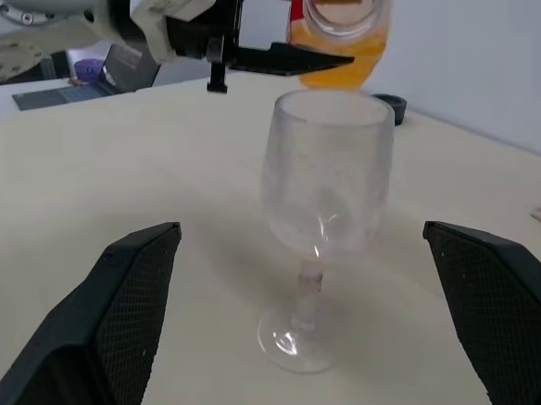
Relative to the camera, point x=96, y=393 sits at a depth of 60 millimeters.
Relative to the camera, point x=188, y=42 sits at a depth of 213 millimeters.
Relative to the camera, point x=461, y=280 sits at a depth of 86 millimeters.
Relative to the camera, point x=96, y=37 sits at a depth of 236 millimeters.
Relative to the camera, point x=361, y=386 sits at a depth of 238 millimeters.
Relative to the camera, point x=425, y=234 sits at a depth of 106 millimeters.
